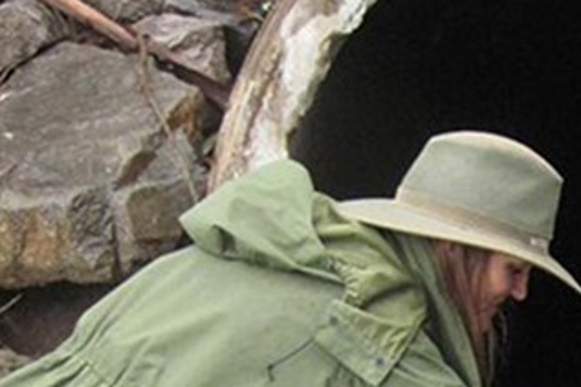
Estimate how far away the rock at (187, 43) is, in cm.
541.4
